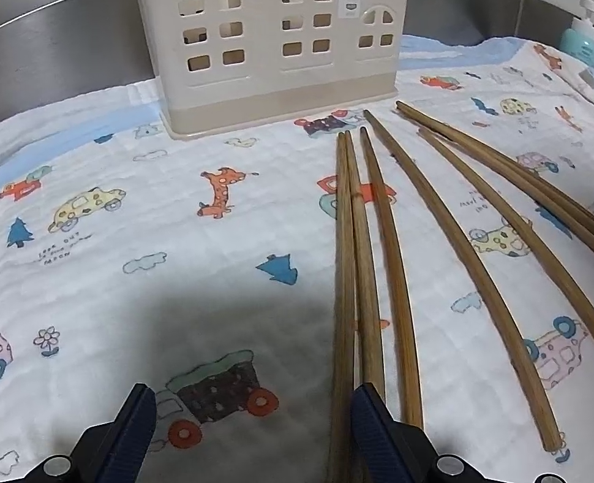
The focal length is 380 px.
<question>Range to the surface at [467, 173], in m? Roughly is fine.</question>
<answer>0.22 m</answer>
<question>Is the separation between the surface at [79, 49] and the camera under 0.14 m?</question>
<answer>No</answer>
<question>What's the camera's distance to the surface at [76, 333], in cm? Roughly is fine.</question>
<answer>14 cm</answer>
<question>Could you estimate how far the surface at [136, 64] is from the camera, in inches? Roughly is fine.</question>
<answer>11 in</answer>
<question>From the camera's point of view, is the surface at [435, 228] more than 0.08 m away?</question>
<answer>Yes</answer>
